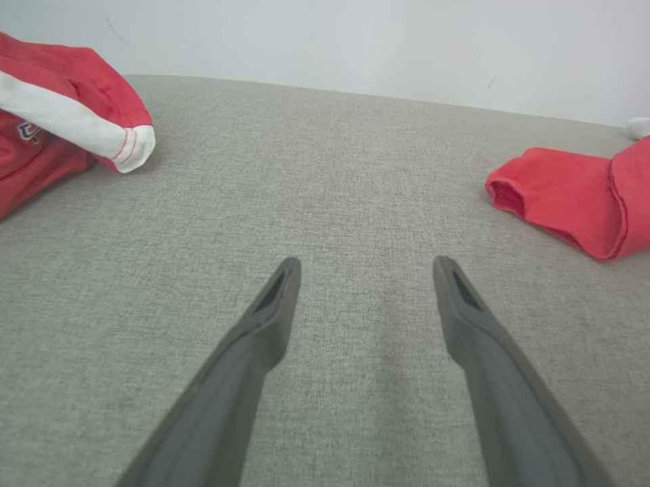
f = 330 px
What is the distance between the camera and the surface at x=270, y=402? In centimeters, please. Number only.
13.4

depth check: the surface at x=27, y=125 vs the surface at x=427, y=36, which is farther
surface at x=427, y=36

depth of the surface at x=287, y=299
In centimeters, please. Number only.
9.3

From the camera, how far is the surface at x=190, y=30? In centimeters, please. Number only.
52.4

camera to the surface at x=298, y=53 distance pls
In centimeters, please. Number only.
53.1

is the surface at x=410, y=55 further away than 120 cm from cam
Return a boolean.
False

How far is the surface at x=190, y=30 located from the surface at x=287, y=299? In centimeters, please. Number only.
58.1

